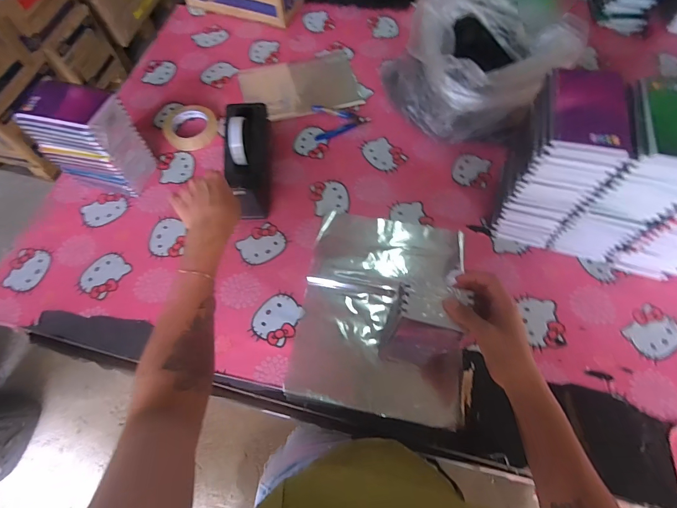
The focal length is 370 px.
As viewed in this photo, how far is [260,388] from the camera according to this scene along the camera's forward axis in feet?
1.788

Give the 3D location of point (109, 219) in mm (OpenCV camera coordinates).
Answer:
(-438, -65, 682)

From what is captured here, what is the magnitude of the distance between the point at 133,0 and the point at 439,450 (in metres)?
2.754

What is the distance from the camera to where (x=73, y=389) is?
1323mm

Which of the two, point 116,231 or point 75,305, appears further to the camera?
point 116,231

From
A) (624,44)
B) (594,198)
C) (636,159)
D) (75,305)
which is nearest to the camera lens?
(636,159)

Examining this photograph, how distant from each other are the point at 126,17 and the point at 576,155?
261.3 centimetres

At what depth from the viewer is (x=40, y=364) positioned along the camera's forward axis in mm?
1311

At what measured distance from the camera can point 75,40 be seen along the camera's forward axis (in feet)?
5.935

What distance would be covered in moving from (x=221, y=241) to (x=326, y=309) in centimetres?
22.2

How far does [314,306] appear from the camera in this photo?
0.601m

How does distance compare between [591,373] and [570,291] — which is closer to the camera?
[591,373]

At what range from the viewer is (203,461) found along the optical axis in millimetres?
1258

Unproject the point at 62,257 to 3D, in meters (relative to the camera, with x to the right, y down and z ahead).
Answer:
(-0.501, 0.006, 0.646)

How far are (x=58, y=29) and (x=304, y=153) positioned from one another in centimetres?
185.5

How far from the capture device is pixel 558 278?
632mm

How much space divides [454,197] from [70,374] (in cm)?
146.3

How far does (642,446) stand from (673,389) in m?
0.101

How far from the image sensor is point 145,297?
1.983 ft

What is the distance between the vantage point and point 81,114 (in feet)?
1.929

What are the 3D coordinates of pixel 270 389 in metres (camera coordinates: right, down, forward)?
(-0.102, 0.201, 0.542)

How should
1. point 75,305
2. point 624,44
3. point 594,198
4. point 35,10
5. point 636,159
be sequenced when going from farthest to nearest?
point 35,10, point 624,44, point 75,305, point 594,198, point 636,159
